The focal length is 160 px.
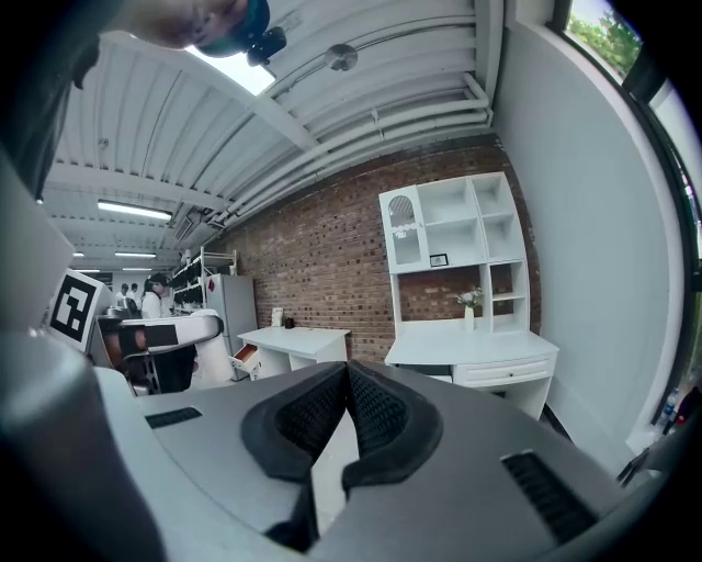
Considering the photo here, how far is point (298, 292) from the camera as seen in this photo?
1.965 m

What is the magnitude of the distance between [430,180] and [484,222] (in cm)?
64.0

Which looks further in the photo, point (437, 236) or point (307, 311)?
point (307, 311)

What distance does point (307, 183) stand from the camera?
6.310 ft

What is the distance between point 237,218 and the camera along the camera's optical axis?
2.295 meters

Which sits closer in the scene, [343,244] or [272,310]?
[343,244]

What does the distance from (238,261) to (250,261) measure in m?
0.395

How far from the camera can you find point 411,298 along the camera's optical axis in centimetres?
142.6

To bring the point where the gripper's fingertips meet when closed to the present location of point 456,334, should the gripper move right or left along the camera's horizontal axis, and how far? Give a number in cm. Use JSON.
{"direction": "right", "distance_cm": 79.9}

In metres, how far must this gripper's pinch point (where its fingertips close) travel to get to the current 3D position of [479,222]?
1.301

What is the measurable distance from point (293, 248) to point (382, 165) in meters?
1.410

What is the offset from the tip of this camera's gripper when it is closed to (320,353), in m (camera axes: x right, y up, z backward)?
(-0.219, -0.549, -1.099)

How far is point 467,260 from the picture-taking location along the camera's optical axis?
116.8 cm

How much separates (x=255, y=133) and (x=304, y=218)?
1138mm

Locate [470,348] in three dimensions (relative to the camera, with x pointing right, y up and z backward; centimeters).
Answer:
(71.5, -43.1, -81.8)

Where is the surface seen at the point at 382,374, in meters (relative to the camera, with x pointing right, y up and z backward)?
(0.019, -0.058, -0.088)

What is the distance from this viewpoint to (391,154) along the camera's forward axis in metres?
1.495

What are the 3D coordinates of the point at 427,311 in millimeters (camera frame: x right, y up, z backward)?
(680, -308, -1370)

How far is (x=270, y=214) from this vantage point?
2211 mm

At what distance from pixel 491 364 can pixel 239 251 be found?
11.034 ft

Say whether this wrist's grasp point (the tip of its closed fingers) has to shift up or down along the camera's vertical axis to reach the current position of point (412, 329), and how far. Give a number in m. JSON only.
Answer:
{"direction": "down", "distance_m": 0.406}

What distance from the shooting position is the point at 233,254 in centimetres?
250.0

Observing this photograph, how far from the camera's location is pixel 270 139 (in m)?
1.437

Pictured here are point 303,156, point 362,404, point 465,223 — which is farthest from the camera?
point 303,156

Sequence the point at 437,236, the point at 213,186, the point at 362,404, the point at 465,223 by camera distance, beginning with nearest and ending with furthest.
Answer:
the point at 362,404 → the point at 465,223 → the point at 437,236 → the point at 213,186

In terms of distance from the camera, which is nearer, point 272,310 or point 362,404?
point 362,404

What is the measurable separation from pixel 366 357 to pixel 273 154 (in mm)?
2579
